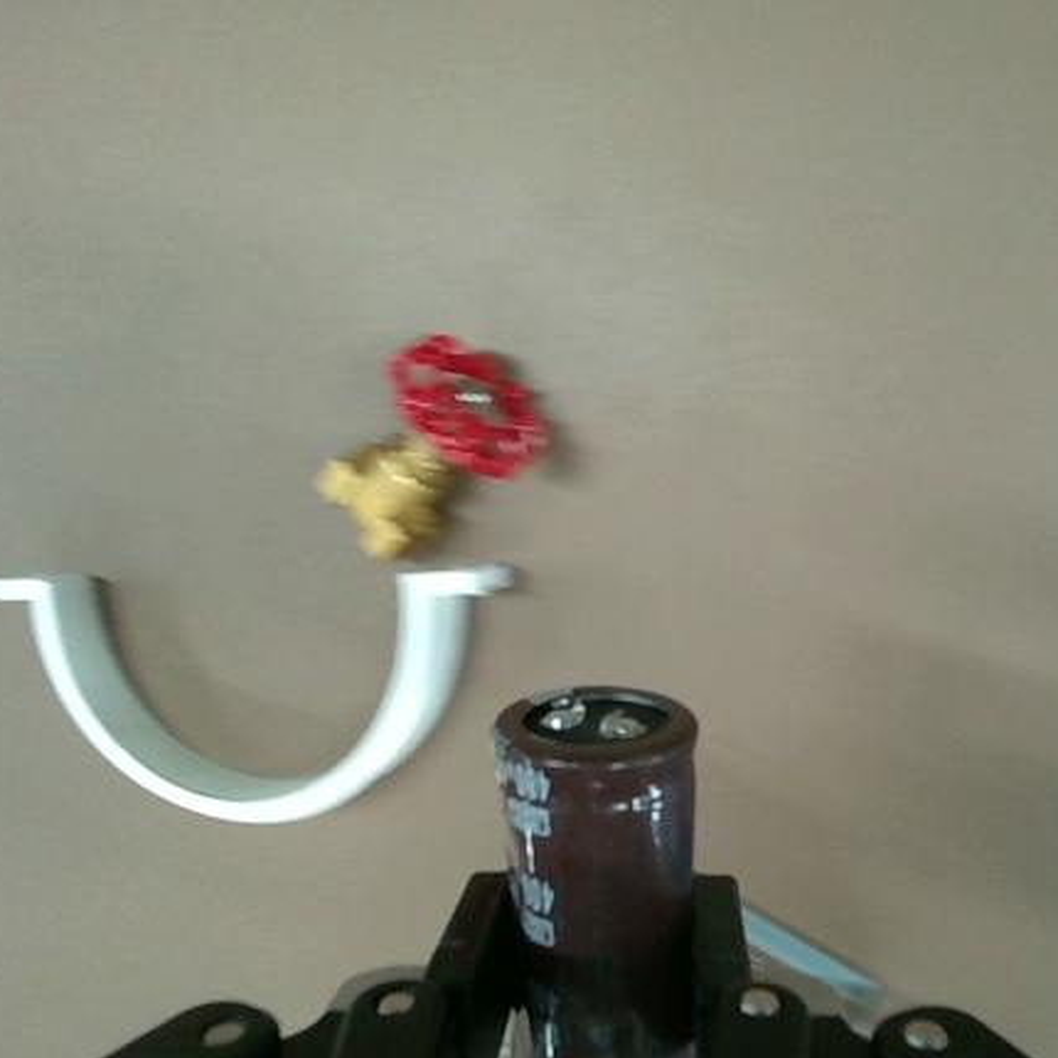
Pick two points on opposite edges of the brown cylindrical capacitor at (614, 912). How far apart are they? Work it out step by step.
Real size ≈ 2.6 cm
Edge pixels: (515, 912), (692, 912)
Apparent size = 692 − 515 = 177 px
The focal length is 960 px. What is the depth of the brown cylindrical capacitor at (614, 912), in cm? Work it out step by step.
Distance = focal length × real size / apparent size = 960 × 2.6 / 177 = 14.1 cm
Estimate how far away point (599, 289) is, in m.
0.31
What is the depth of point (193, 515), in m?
0.35
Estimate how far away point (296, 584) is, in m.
0.35
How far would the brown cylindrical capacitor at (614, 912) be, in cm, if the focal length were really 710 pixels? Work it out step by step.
Distance = focal length × real size / apparent size = 710 × 2.6 / 177 = 10.4 cm
